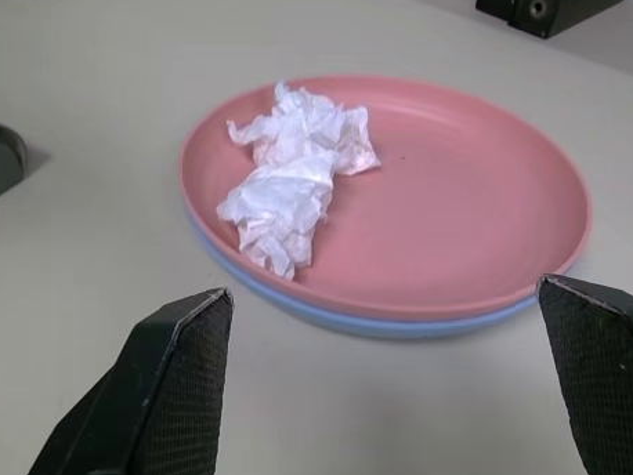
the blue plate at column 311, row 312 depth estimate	9 in
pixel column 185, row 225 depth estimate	11 in
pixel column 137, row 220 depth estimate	11 in
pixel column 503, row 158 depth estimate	12 in
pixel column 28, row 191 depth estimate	11 in
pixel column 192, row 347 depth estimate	3 in
